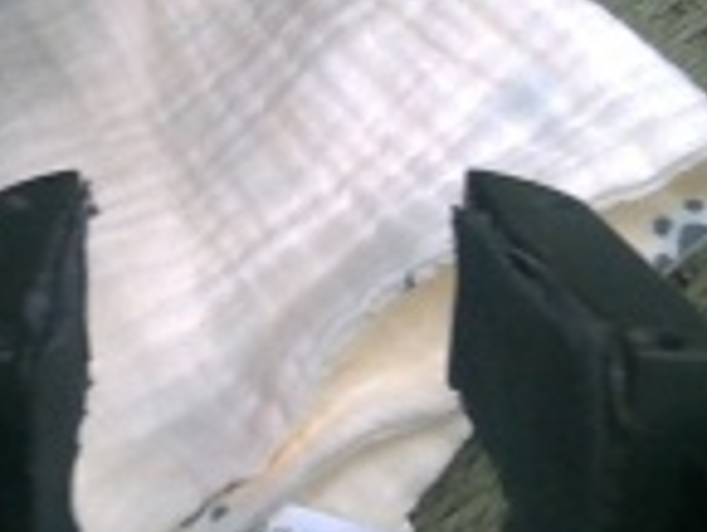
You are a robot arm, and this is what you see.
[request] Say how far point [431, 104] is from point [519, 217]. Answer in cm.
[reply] 11.0 cm
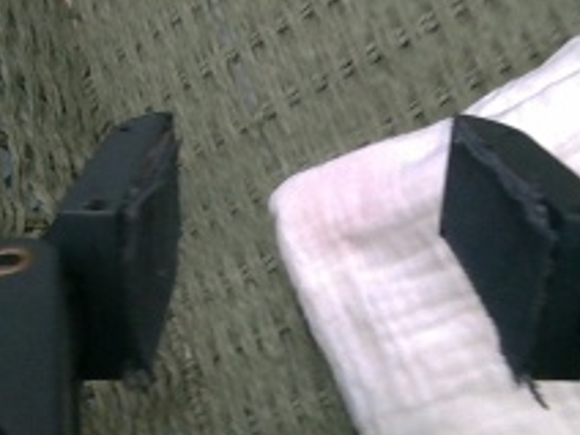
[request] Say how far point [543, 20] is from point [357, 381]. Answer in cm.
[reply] 12.6 cm
